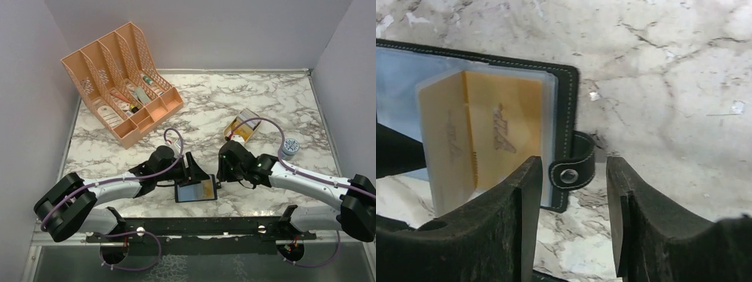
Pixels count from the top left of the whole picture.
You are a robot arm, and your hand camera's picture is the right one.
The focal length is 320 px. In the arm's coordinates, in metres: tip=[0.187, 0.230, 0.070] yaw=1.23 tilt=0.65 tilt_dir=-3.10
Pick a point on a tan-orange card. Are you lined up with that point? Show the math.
Tan-orange card: pixel (523, 103)
Going straight down, the gripper lands at: (603, 127)
Error right in the image ≈ -0.049 m
Error up in the image ≈ 0.016 m
Image right, in the arm's axes = (cos(yaw), sin(yaw)) = (cos(1.23), sin(1.23)) = (0.334, 0.942)
Image up, in the arm's axes = (-sin(yaw), cos(yaw)) = (-0.942, 0.334)
Move = error right · image right + error up · image up = -0.049 · (0.334, 0.942) + 0.016 · (-0.942, 0.334) = (-0.031, -0.041) m
Goal = tip + move = (0.187, 0.230) + (-0.031, -0.041) = (0.156, 0.189) m
Distance to move = √((-0.031)² + (-0.041)²) = 0.051 m
Lined up (within 0.02 m)? 0.051 ≥ 0.02, so no
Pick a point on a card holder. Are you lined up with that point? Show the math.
Card holder: pixel (568, 95)
Going straight down, the gripper lands at: (603, 127)
Error right in the image ≈ -0.021 m
Error up in the image ≈ 0.020 m
Image right, in the arm's axes = (cos(yaw), sin(yaw)) = (cos(1.23), sin(1.23)) = (0.334, 0.942)
Image up, in the arm's axes = (-sin(yaw), cos(yaw)) = (-0.942, 0.334)
Move = error right · image right + error up · image up = -0.021 · (0.334, 0.942) + 0.020 · (-0.942, 0.334) = (-0.026, -0.013) m
Goal = tip + move = (0.187, 0.230) + (-0.026, -0.013) = (0.161, 0.217) m
Distance to move = √((-0.026)² + (-0.013)²) = 0.029 m
Lined up (within 0.02 m)? 0.029 ≥ 0.02, so no
